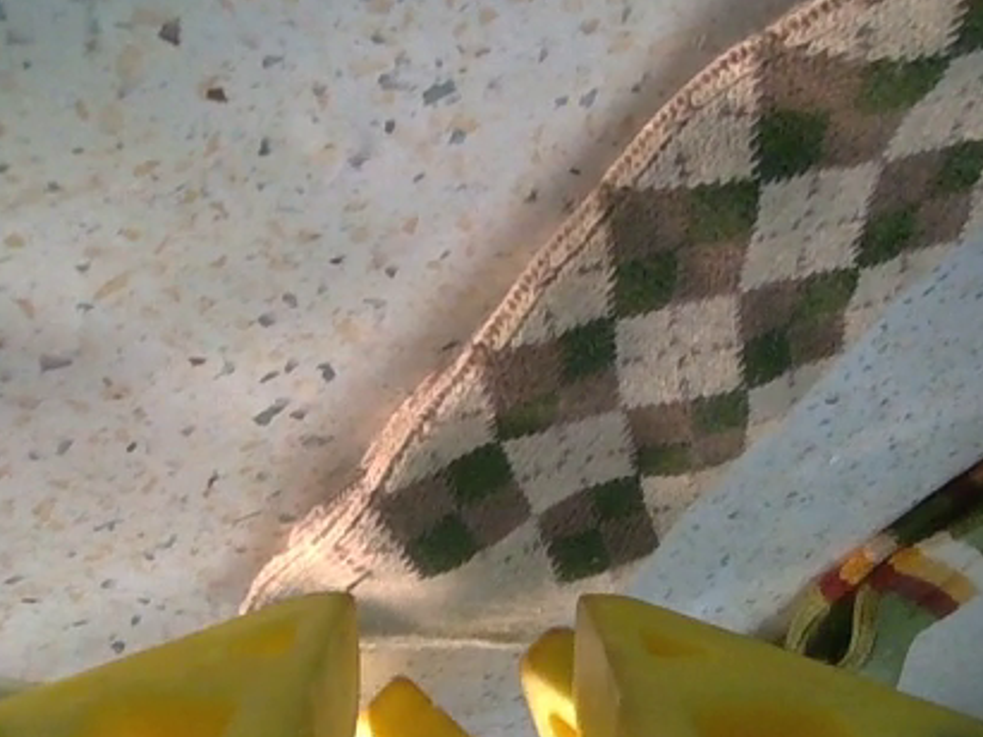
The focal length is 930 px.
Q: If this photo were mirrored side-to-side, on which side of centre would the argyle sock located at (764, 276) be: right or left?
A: left
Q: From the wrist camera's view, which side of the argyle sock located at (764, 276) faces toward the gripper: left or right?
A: left
